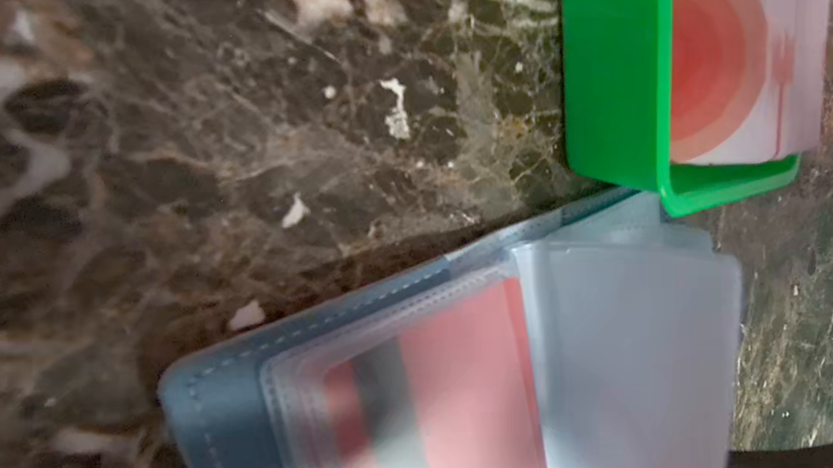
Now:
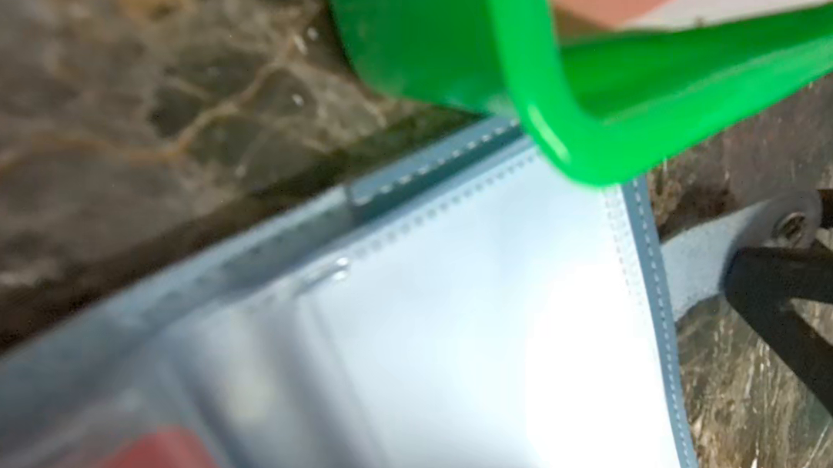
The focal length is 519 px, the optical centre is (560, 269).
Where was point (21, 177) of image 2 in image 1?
[478, 186]
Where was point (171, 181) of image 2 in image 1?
[509, 195]
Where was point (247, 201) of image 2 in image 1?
[526, 207]
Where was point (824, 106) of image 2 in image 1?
[790, 214]
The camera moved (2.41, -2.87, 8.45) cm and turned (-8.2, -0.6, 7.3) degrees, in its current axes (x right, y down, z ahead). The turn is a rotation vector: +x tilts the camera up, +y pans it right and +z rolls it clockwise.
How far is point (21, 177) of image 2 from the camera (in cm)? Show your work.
Match in image 1: (478, 186)
Lens distortion: small
Corrected for the turn = (478, 186) rotated by (8.2, 0.6, -7.3) degrees = (466, 119)
Disparity in x = 466 − 21 = 445 px
Pixels from centre = 466 − 560 = -94 px
Depth = (focal length × move right − pixels from centre × move ahead) ÷ disparity = (519 × 2.41 − (-94) × 8.45) ÷ 445 = (1250.79 − (-794.3)) ÷ 445 = 2045.09 ÷ 445 = 4.6 cm
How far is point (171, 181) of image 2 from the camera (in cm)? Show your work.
Match in image 1: (509, 195)
Lens distortion: small
Corrected for the turn = (509, 195) rotated by (8.2, 0.6, -7.3) degrees = (499, 124)
Disparity in x = 499 − 171 = 328 px
Pixels from centre = 499 − 560 = -61 px
Depth = (focal length × move right − pixels from centre × move ahead) ÷ disparity = (519 × 2.41 − (-61) × 8.45) ÷ 328 = (1250.79 − (-515.45)) ÷ 328 = 1766.24 ÷ 328 = 5.4 cm
